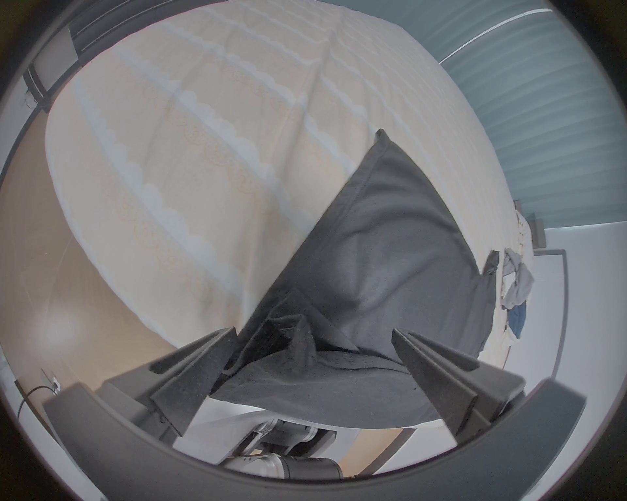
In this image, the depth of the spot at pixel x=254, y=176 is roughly twelve centimetres.
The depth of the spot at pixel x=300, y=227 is thirteen centimetres.
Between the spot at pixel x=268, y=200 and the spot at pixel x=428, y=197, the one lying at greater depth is the spot at pixel x=428, y=197.
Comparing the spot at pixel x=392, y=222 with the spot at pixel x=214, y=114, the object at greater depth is the spot at pixel x=392, y=222.
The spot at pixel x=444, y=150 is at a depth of twenty-five centimetres.
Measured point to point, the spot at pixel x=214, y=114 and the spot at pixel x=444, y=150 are thirty-eight centimetres apart.
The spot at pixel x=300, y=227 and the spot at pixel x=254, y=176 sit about five centimetres from each other.
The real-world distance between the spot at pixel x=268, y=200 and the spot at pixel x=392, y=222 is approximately twelve centimetres.
